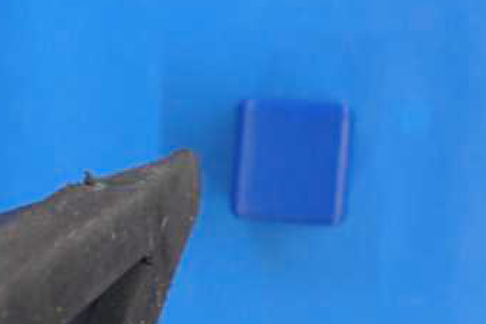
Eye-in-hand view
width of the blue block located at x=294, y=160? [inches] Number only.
1.5

